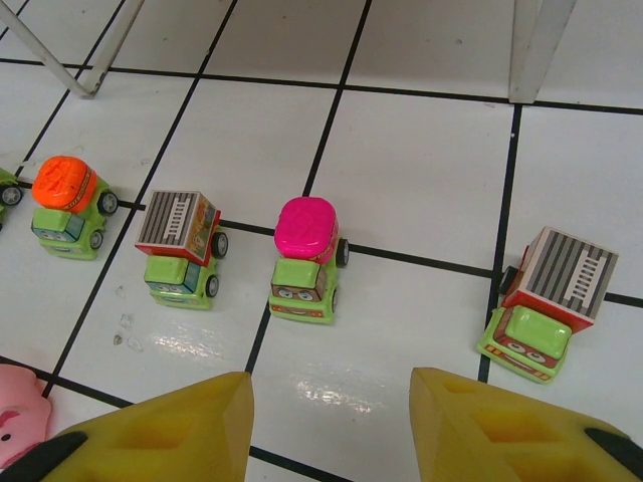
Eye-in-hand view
depth from camera for the orange-topped truck at pixel (65, 206)
Report lengths in cm. Return JSON.
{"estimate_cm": 20.4}
The grey-topped truck at pixel (179, 246) — depth, in cm? Return JSON.
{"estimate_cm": 17.3}
Is the magenta-topped truck at pixel (304, 256) in excess of 20 cm from the lens? Return JSON.
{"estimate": false}
Say whether the spot at pixel (484, 166) is located less than 40 cm from the camera that shot this. Return JSON.
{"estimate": true}
Camera distance of the spot at pixel (45, 309), in cm? Return JSON.
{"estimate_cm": 21.6}
depth from camera for the spot at pixel (203, 260)
Report lengths in cm. Return JSON.
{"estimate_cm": 18.8}
how much farther is the spot at pixel (521, 165) compared to the spot at pixel (583, 282)
Report lengths in cm. Return JSON.
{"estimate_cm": 6.1}
From where this photo was taken, how far away is the spot at pixel (373, 69), in cm? Return JSON.
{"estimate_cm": 23.9}
